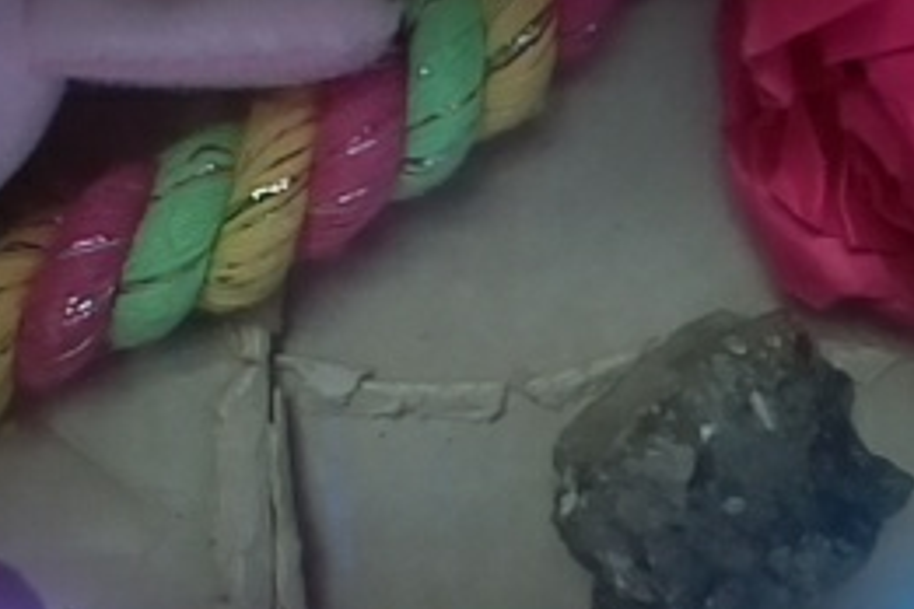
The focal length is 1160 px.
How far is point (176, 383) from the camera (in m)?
0.133
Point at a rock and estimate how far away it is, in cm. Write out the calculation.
Position in the image: (723, 495)
Opposite edges: (610, 389), (818, 597)
Size in the image = sqrt((818 - 610)^2 + (597 - 389)^2) = 294 px
Actual size: about 3.0 cm
Distance from the camera = focal length * actual size / size in the image = 1160 * 3.0 / 294 = 11.8 cm
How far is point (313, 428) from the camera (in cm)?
13.5
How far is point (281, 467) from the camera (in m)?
0.132
